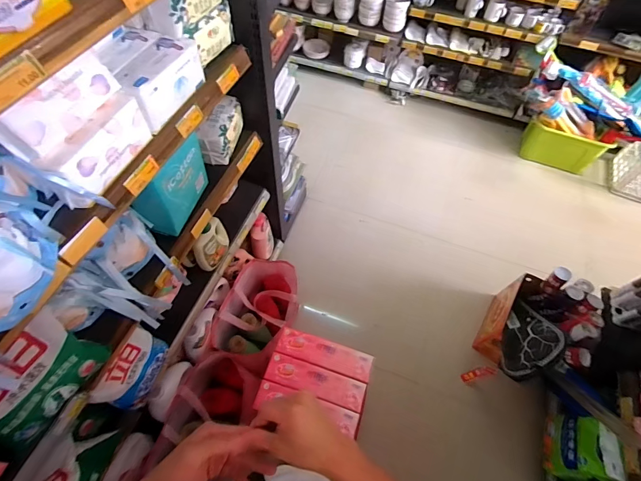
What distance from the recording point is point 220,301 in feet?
4.385

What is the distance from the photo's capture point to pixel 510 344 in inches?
49.35

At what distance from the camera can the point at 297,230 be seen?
9.062 ft

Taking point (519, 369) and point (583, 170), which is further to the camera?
point (583, 170)

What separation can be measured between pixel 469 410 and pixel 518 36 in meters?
2.036

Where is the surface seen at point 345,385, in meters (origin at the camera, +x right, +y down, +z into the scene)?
(0.065, 0.374, 0.893)

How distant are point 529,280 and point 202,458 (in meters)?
1.561

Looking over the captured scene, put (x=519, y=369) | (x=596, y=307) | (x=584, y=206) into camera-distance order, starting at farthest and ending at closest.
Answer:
(x=584, y=206) > (x=596, y=307) > (x=519, y=369)

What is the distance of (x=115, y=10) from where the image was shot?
537 mm

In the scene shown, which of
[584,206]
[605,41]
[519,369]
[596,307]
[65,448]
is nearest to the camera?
[65,448]

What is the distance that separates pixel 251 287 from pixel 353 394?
2.290ft

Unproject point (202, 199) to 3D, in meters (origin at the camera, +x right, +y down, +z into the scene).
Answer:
(-0.338, -0.118, 0.991)

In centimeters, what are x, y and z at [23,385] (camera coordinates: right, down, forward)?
(-54.0, 26.3, 62.7)

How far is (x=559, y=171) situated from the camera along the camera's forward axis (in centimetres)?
214.7

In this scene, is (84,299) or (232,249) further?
(232,249)

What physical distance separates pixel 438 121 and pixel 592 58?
87.2cm

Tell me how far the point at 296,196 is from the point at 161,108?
107.6 centimetres

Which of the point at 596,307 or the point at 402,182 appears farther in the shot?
the point at 402,182

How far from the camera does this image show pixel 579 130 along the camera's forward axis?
1.915m

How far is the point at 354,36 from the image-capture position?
2.265m

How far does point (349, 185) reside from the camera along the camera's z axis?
2547 mm

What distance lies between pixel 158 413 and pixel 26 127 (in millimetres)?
915

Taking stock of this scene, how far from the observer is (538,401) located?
54.54 inches
